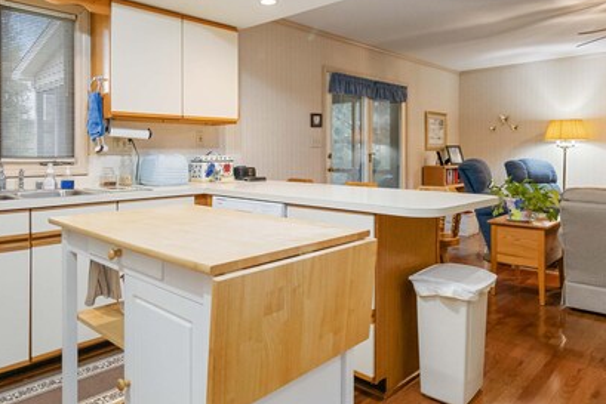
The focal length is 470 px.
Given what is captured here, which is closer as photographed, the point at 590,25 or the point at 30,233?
the point at 30,233

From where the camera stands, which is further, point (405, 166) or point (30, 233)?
point (405, 166)

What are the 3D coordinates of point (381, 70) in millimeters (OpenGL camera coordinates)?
(989, 1708, -6108)

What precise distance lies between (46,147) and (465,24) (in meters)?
4.36

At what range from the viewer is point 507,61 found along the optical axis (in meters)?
7.23

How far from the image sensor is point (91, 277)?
1.81 m

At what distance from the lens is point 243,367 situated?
1.12 m

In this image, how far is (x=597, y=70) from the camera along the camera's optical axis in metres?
6.83

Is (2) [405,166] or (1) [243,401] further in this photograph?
(2) [405,166]

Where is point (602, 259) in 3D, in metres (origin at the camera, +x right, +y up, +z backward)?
(2.05, -0.39, -3.55)

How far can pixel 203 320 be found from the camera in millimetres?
1096

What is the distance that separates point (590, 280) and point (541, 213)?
2.24ft

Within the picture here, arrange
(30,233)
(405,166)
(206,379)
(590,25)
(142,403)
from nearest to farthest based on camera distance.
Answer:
(206,379) → (142,403) → (30,233) → (590,25) → (405,166)

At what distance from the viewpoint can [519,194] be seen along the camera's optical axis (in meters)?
4.04

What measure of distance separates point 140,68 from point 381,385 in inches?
97.5

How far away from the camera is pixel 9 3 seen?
275cm

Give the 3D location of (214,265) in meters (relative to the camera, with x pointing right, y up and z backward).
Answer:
(-0.20, -0.14, -1.04)

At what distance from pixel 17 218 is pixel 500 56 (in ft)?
21.7

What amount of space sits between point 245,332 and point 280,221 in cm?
61

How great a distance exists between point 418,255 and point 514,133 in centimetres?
573

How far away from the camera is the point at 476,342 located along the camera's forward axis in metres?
2.37

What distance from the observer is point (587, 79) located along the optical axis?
690cm

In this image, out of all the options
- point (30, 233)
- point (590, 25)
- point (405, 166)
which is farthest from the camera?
point (405, 166)
